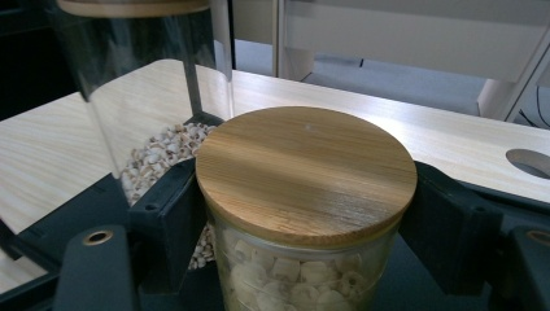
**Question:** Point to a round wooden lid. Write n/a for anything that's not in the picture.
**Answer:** (305, 166)

